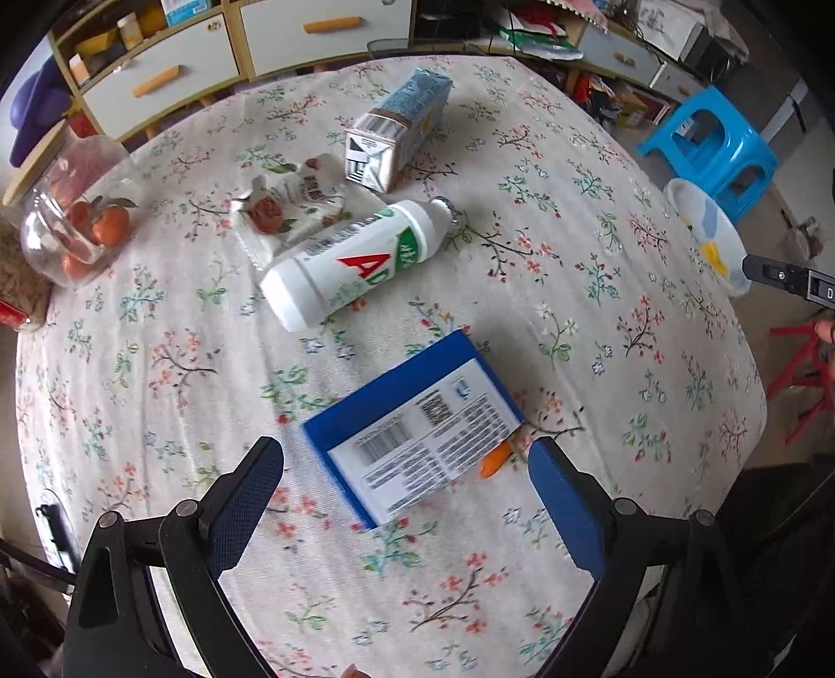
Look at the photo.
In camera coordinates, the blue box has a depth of 13.8 cm.
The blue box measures 5.7 cm across.
